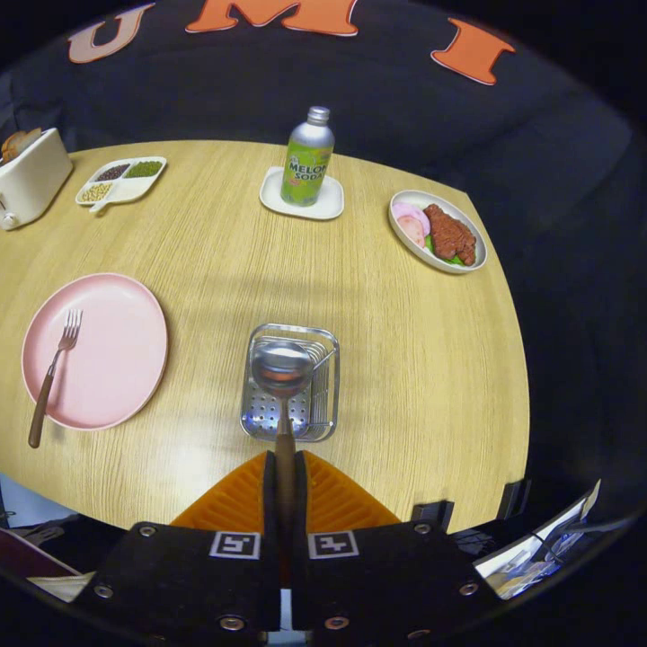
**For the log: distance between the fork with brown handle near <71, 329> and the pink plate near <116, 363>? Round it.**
0.09m

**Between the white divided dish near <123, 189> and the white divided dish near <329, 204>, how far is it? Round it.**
0.35m

